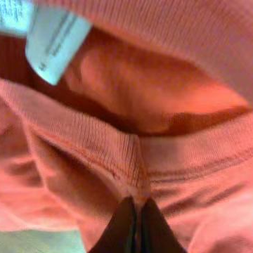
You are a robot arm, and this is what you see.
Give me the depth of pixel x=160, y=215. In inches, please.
~2.9 in
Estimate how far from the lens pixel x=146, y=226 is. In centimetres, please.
~6.8 cm
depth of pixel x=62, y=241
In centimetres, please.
~19.9 cm
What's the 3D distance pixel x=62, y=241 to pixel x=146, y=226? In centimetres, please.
~16.0 cm
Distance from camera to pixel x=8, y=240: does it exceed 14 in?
no
